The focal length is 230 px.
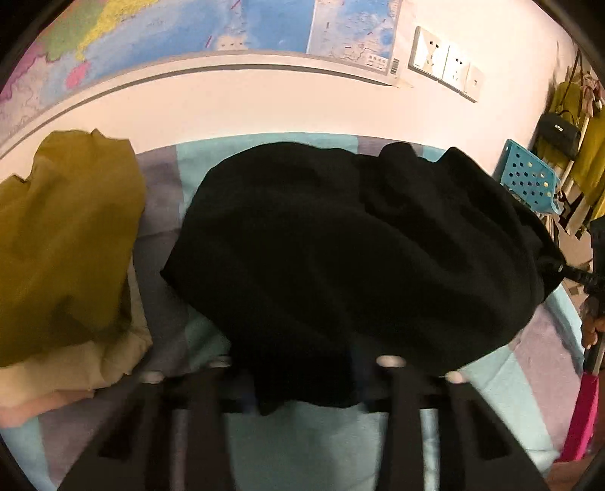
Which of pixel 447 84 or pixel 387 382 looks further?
pixel 447 84

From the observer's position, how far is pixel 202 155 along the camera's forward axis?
23.3 cm

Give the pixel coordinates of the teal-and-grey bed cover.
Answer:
(503, 393)

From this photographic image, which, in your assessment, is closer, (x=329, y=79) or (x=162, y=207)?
(x=162, y=207)

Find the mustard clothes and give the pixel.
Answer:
(64,242)

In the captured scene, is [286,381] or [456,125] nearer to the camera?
[286,381]

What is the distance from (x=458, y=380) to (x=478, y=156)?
690 mm

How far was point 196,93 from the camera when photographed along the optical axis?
189 millimetres

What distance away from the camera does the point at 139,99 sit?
0.521 feet

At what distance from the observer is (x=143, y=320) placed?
113 mm

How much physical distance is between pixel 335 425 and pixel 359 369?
52 mm

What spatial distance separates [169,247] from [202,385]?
0.138 metres

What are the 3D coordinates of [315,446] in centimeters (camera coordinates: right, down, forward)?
(0.6, 9.7, 9.3)

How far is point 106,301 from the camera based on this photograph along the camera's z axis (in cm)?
7.6

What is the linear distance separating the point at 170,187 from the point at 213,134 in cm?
8.1

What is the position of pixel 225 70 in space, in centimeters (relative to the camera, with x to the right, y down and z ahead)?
(-8.6, -20.8, 18.2)

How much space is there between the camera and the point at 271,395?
3.89 inches

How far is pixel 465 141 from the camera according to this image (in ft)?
1.349

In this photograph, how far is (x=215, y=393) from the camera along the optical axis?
2.41 inches
